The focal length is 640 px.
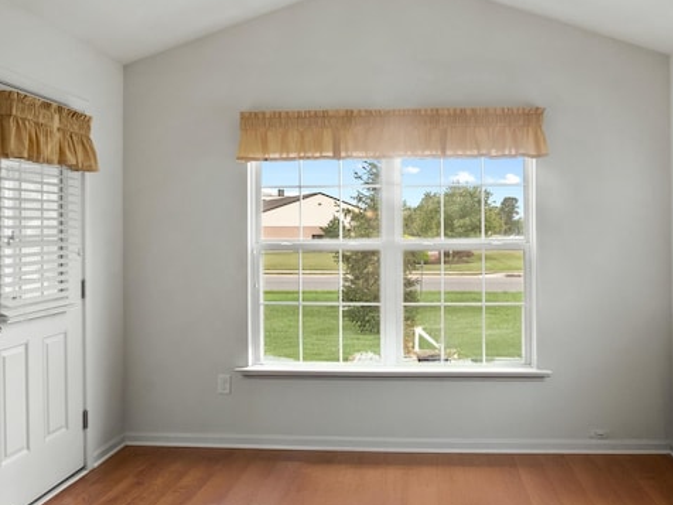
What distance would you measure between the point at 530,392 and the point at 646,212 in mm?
1366

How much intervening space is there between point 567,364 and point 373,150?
6.07 ft

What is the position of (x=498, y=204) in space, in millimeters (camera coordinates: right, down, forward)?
(1072, -318, 4182)

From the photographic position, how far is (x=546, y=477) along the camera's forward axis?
3608 mm

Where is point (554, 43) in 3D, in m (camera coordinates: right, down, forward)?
(1.40, -1.34, 4.04)

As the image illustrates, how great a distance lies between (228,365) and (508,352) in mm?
1868

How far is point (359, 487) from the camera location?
140 inches

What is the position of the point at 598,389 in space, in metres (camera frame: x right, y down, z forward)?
(1.68, 0.88, 3.99)

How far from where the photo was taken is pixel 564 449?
4.00 m

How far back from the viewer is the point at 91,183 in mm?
4025

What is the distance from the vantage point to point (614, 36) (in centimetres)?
393

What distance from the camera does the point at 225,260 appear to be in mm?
4319

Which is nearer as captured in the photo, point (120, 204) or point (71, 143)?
point (71, 143)

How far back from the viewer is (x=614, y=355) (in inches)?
157

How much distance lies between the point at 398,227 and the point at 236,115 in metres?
1.29

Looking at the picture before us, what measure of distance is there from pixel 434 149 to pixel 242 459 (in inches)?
90.5

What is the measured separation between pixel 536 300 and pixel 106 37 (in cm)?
310

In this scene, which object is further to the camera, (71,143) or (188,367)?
(188,367)

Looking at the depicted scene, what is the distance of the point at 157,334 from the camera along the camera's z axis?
439cm

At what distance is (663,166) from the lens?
3.95 meters
